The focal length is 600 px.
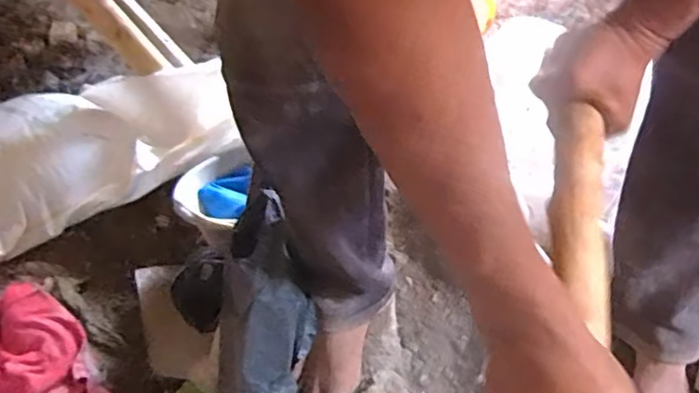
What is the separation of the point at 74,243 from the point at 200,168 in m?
0.252

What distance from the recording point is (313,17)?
45.9 cm

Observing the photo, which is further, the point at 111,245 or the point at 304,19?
the point at 111,245

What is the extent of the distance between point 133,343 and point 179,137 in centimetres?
39.3

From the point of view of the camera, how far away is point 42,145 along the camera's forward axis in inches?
41.53

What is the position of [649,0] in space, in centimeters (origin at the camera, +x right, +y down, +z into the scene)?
(20.8, -13.6, 39.2)

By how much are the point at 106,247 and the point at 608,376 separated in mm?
960

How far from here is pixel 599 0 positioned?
1253 millimetres

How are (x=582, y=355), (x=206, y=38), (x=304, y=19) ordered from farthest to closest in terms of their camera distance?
(x=206, y=38) > (x=304, y=19) > (x=582, y=355)

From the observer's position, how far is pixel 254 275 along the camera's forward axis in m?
0.727

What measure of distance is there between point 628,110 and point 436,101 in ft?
0.694

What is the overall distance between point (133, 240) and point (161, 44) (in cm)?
36.0

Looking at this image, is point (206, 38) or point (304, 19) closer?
point (304, 19)

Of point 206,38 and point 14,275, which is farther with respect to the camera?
point 206,38

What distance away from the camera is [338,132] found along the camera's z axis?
1.816ft

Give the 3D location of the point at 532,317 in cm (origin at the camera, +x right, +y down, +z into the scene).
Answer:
(9.8, 6.4, 31.0)

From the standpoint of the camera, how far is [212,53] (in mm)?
1585

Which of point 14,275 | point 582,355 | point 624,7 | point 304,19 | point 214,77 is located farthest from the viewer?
point 214,77

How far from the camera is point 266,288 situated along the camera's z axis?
2.376ft

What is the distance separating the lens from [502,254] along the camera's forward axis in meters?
0.302

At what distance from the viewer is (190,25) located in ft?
5.284

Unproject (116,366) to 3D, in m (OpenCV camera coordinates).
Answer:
(-0.356, 0.262, 0.975)

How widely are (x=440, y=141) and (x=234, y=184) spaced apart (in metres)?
0.820
